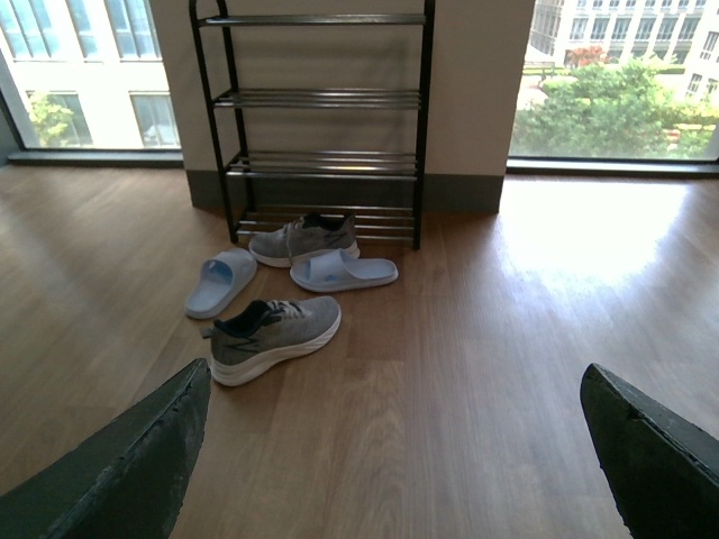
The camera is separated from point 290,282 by 103.0cm.
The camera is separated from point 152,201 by 146.0cm.
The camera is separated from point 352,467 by 65.4cm.
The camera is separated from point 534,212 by 135.5cm.
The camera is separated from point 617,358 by 83.1cm.
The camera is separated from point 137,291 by 103.0cm.
